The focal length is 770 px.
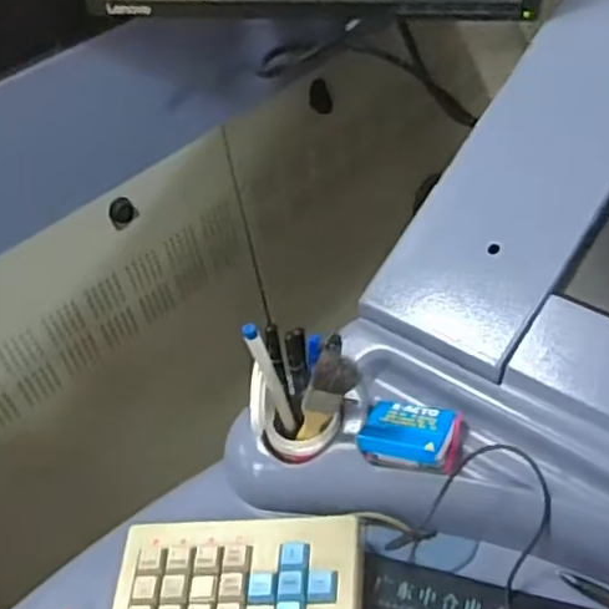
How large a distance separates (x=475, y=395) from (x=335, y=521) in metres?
0.131

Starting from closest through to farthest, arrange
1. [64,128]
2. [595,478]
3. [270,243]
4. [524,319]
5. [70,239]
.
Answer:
[595,478] → [524,319] → [64,128] → [70,239] → [270,243]

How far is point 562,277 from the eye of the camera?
529 millimetres

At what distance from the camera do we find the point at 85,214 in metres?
0.918

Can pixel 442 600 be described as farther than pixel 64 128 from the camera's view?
No

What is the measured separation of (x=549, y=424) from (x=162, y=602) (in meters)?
0.275

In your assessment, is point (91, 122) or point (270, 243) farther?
point (270, 243)

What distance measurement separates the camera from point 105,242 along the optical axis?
0.951m

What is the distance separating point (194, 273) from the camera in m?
1.076

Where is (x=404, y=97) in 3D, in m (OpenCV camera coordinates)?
(0.152, -0.311, 1.180)

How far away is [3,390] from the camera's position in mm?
946

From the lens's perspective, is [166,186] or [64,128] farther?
[166,186]

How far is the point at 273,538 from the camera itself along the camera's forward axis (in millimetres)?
501

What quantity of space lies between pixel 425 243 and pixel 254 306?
61.9 cm

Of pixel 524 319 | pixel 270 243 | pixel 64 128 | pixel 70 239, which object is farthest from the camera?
pixel 270 243

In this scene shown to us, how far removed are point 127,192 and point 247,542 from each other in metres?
0.548

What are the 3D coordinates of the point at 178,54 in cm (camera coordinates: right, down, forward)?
(-12.5, -25.0, 80.6)

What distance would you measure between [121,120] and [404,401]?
1.445 ft

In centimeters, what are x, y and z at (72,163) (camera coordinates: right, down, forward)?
(-22.4, -13.6, 78.6)

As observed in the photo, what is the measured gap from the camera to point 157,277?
1.034m

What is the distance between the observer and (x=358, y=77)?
112.0 centimetres

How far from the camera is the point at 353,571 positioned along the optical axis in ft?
1.568

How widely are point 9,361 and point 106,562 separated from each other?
0.438 meters
